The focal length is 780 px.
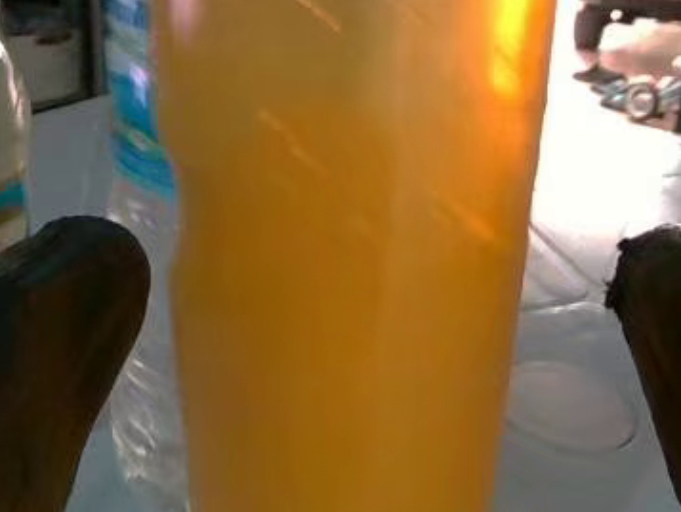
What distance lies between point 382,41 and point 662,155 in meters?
0.544

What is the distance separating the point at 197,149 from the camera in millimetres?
96

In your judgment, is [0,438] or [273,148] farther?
[273,148]

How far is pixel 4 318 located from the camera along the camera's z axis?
6.7cm

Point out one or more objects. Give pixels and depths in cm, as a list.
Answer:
- juice bottle (350, 260): 9.4 cm

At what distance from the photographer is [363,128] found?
8.6 cm

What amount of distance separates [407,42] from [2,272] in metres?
0.048

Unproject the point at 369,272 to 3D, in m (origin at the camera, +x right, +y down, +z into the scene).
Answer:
(0.003, 0.002, 0.095)

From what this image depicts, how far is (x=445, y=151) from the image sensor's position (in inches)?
3.55

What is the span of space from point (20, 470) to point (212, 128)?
4.4 cm

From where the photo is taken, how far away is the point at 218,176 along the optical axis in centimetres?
9.6

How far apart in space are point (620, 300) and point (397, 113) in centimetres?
4.1

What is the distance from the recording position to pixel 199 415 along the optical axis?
0.112 meters

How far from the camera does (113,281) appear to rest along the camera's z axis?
8.8 cm

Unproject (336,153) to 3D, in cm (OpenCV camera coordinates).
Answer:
(-0.1, -1.2, 8.8)

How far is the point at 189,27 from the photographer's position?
8.9cm
